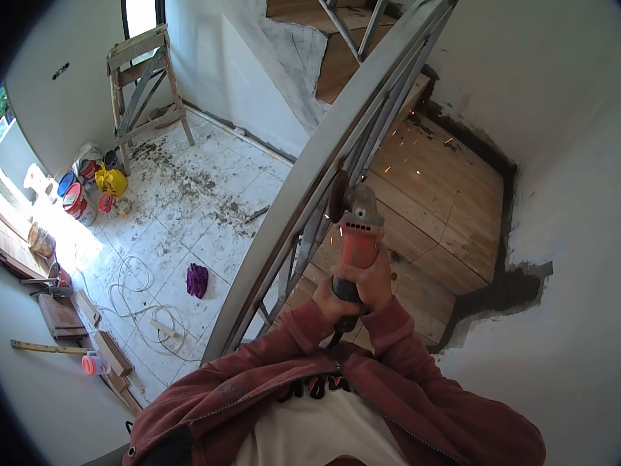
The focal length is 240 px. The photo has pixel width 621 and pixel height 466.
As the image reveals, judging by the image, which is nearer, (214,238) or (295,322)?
(295,322)

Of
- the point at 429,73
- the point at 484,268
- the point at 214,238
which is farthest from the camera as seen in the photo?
the point at 214,238

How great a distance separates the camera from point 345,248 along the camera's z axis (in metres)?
0.370

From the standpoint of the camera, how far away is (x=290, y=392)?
228 millimetres

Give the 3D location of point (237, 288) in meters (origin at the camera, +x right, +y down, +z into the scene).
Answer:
(-0.107, 0.079, 0.328)

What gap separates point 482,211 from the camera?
92.0 centimetres

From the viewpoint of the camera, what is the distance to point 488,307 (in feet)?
2.320

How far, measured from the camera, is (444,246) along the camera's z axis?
810 millimetres

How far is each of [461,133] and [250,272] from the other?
4.662 feet

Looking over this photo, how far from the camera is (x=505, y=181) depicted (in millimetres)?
1054

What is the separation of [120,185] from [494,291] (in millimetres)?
3062

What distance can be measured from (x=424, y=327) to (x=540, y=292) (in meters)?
0.529

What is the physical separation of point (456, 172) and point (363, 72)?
3.261 feet

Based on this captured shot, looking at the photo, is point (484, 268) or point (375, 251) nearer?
point (375, 251)

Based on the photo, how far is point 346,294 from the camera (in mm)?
367

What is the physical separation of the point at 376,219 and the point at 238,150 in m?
2.294

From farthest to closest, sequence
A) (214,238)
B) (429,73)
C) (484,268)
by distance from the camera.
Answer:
(214,238) → (429,73) → (484,268)

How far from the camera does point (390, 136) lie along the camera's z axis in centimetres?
100.4

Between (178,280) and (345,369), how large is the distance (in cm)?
176.8

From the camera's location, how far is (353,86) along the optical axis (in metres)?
0.250

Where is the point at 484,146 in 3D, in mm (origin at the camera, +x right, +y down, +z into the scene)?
(1008, -523, 1064)

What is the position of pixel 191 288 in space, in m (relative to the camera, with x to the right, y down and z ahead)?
(-0.919, 0.413, 1.627)

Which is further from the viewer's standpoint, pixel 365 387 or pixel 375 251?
pixel 375 251
